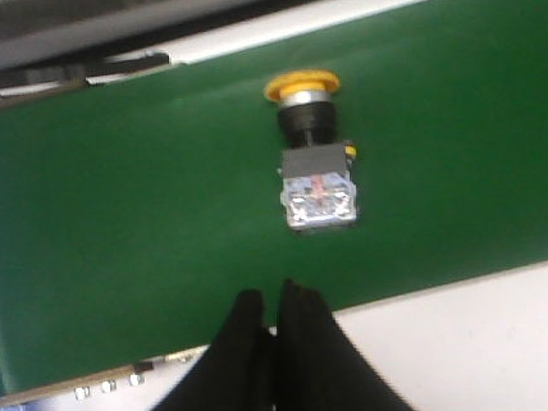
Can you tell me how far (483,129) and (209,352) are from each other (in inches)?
10.54

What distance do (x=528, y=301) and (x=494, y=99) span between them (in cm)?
12.7

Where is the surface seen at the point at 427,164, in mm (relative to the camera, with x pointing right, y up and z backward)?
(79, 21, -324)

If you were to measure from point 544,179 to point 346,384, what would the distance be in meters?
0.271

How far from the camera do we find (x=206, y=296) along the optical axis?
32.3 centimetres

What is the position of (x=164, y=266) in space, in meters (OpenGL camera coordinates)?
(-0.057, -0.032, -0.328)

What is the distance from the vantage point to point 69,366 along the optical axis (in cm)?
32.2

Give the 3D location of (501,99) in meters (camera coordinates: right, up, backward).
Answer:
(0.119, 0.055, -0.326)

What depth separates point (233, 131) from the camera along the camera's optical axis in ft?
1.110

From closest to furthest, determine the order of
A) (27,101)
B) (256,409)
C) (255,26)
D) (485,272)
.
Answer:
(256,409) → (485,272) → (27,101) → (255,26)

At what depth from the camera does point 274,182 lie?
1.085ft

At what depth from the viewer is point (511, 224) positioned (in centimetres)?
31.4

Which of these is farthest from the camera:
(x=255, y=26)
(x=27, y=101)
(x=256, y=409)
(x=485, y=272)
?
(x=255, y=26)

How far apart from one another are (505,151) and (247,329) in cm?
25.7

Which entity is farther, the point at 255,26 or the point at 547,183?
the point at 255,26

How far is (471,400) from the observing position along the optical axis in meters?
0.368

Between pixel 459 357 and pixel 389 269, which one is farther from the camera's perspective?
pixel 459 357

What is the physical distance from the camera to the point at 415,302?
1.248 feet

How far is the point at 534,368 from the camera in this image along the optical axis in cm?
36.7

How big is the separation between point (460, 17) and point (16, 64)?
0.879 feet

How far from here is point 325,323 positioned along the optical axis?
100 millimetres

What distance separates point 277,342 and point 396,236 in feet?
0.690

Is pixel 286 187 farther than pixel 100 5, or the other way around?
pixel 100 5
